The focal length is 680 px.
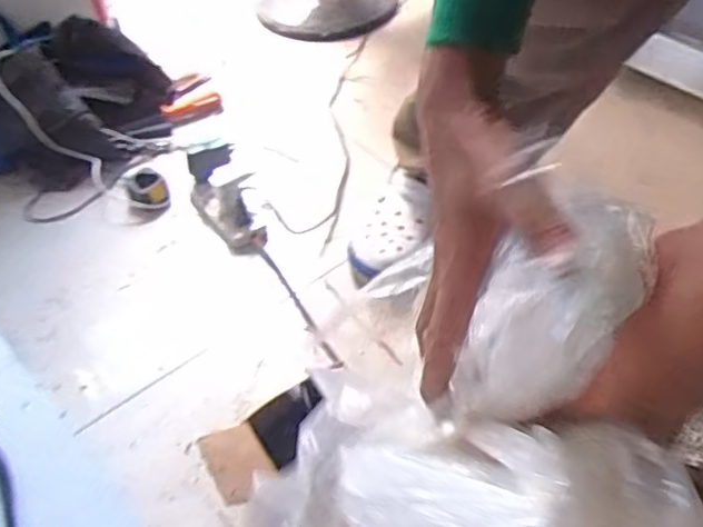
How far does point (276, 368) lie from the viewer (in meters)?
0.83

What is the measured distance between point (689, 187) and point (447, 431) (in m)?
0.80

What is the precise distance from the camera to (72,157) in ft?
3.69

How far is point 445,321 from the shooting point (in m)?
0.40

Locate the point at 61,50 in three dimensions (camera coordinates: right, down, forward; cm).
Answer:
(-48.2, -35.4, 112.7)

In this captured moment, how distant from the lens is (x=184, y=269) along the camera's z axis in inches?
37.96

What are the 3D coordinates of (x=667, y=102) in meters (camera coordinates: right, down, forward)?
(0.470, -0.239, 1.029)

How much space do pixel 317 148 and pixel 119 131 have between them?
0.34 metres

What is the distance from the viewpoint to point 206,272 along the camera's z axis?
96.9 centimetres

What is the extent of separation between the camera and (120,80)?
126.9 centimetres

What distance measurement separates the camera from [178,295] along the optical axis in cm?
93.8

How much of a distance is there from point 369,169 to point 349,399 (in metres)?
0.71

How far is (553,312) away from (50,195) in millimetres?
951

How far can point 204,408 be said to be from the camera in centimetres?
78.9

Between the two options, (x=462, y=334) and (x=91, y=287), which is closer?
(x=462, y=334)

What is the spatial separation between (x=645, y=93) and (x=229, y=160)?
632mm

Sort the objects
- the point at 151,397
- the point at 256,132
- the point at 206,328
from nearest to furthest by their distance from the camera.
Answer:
the point at 151,397
the point at 206,328
the point at 256,132

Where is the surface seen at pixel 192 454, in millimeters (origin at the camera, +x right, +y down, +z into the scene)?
(-176, 211, 754)

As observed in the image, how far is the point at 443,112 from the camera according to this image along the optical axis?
1.281ft

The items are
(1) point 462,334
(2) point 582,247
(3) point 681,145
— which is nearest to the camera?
(2) point 582,247

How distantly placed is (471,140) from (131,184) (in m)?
0.78

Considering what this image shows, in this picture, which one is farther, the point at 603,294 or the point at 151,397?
the point at 151,397

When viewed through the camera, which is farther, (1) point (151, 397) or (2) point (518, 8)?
(1) point (151, 397)
